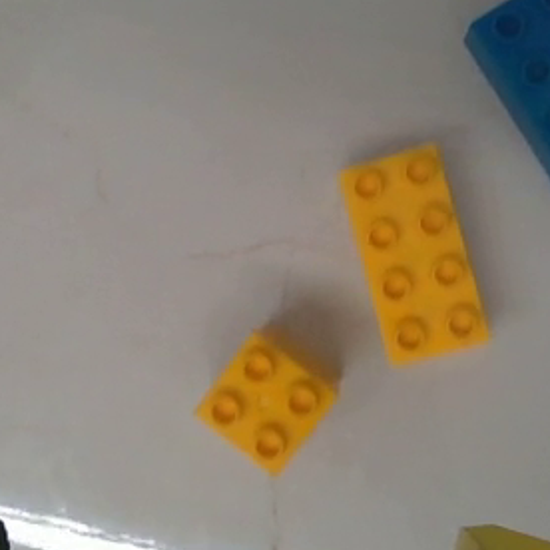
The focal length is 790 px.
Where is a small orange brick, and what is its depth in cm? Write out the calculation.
Position in the image: (266, 399)
Edges: (232, 446), (300, 360)
Apparent size = √((300 - 232)² + (446 - 360)²) = 110 px
Physical size ≈ 3.3 cm
Depth = focal length × physical size / apparent size = 790 × 3.3 / 110 = 23.7 cm
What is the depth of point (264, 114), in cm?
26.9
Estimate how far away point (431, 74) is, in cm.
25.8
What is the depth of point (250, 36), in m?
0.269
